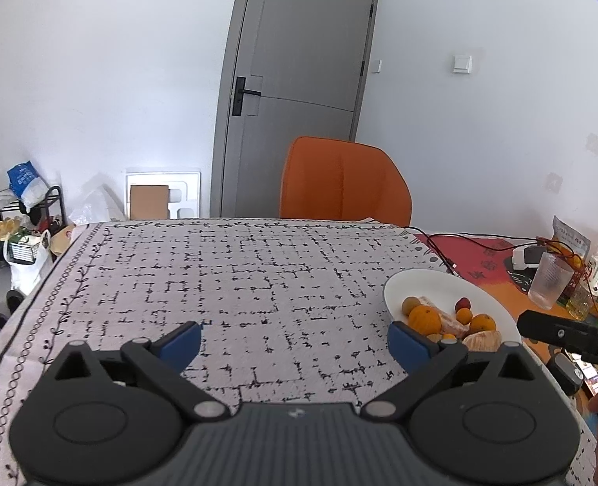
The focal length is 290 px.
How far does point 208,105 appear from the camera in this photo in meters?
1.484

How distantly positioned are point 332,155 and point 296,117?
0.921m

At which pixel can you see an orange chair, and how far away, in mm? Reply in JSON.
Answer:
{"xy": [344, 181], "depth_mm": 917}

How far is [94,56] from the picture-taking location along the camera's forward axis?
3.624 ft

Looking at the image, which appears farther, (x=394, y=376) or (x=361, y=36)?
(x=361, y=36)

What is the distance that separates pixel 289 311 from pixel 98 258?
29.8cm

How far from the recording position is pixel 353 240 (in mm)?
547

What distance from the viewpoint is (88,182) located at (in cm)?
141.7

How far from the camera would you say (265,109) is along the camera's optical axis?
158.4 cm

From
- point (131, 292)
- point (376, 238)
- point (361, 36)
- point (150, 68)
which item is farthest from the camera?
point (361, 36)

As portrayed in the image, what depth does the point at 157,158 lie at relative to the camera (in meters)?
1.524

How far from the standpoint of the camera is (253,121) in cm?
159.3

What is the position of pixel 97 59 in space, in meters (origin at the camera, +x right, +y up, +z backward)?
(-1.149, 1.073, -1.123)

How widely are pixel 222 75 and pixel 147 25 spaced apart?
0.589 meters

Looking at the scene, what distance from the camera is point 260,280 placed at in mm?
384

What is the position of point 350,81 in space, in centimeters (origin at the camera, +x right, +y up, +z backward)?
(32.9, 103.4, -164.4)

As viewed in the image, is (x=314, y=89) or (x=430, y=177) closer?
(x=430, y=177)

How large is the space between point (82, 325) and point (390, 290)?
1.226 feet
